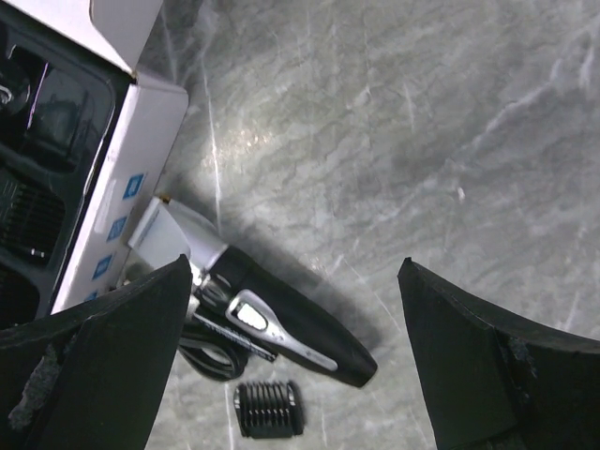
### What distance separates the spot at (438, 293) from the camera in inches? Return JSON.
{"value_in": 4.1}

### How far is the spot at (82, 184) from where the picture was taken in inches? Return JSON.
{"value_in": 7.6}

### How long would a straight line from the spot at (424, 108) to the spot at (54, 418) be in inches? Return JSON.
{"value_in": 8.4}

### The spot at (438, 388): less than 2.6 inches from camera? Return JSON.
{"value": false}

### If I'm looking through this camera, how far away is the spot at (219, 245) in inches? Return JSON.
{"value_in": 8.9}

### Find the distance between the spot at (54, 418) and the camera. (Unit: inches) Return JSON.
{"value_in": 2.8}

